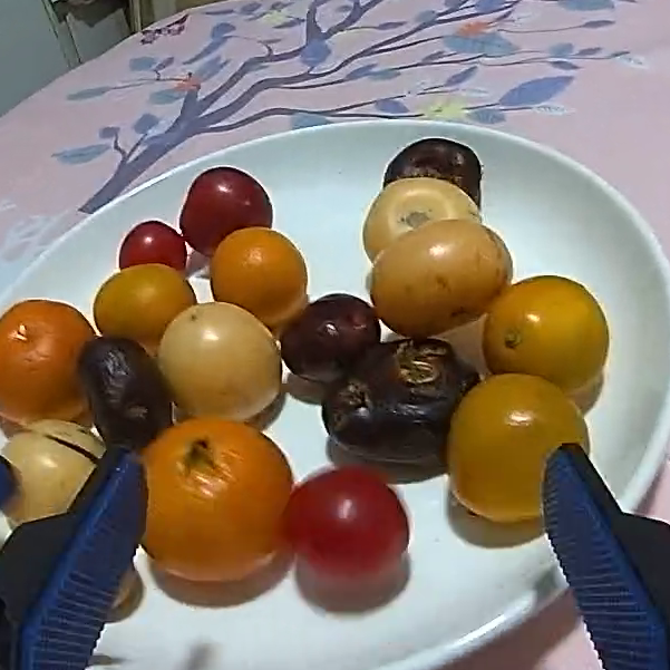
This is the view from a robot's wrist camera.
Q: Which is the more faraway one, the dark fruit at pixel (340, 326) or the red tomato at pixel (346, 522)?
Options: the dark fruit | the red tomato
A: the dark fruit
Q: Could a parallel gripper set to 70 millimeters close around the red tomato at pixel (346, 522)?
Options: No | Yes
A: Yes
